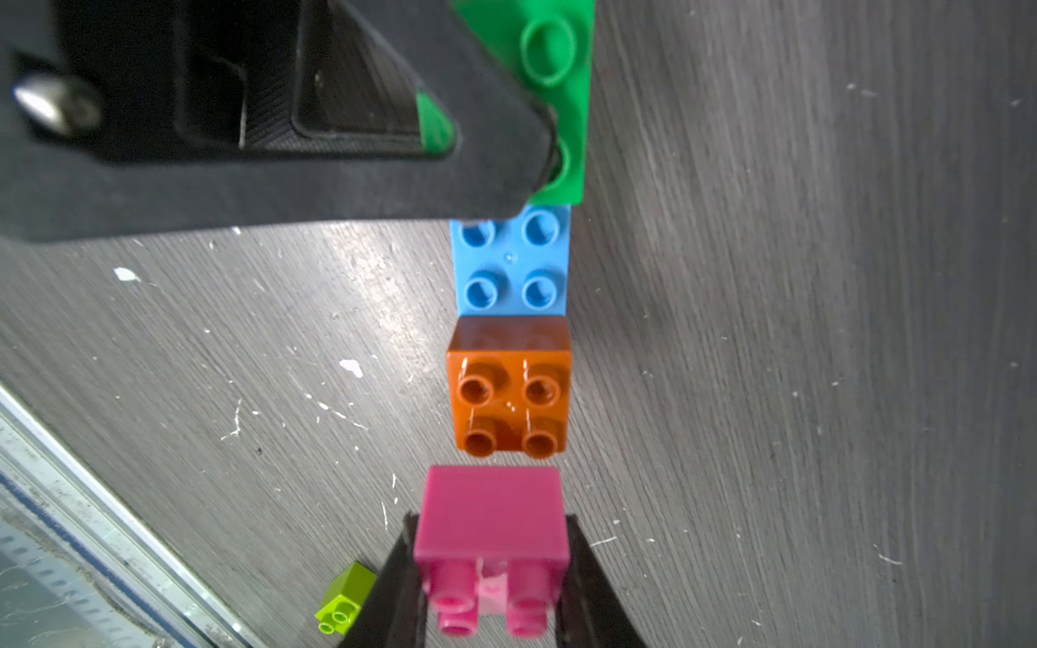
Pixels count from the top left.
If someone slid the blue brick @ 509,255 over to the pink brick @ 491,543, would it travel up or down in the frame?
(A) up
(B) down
(B)

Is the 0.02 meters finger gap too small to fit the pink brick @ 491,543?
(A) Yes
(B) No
(A)

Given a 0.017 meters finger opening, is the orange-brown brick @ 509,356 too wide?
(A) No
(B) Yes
(B)

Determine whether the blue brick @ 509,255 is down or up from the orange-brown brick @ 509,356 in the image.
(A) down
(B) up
(B)

